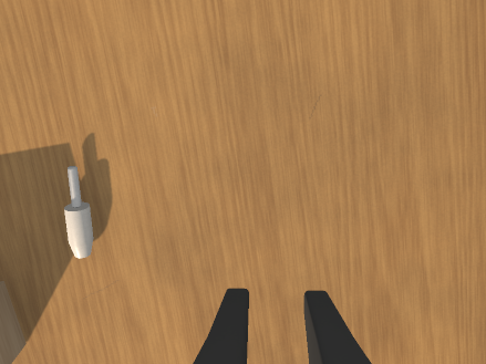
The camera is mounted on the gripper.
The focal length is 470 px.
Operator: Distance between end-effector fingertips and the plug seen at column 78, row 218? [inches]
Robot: About 3.9 inches
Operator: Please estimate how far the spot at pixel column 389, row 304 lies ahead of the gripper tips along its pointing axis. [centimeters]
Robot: About 6.3 centimeters
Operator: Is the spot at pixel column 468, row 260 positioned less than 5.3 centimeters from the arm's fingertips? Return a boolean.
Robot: False
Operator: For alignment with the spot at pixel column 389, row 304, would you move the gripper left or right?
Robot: Right
